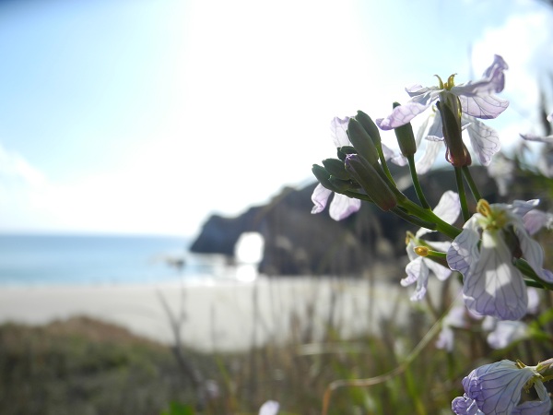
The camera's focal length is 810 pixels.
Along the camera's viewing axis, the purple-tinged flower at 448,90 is 0.181 meters out.
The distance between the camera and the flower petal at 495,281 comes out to 0.151 meters.
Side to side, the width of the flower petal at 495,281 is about 0.011 meters.
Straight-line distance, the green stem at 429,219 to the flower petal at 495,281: 0.024 meters.
